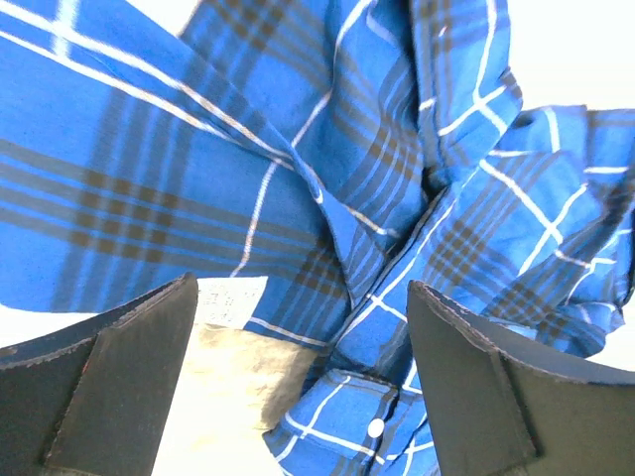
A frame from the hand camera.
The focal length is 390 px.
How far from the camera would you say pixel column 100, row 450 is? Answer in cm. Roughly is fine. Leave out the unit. 9
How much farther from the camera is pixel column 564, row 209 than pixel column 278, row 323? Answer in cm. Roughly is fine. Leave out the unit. 4
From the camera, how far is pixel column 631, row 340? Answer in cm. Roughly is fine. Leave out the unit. 46
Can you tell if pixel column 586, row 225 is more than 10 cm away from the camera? Yes.
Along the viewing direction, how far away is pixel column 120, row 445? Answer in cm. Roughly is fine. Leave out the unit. 9
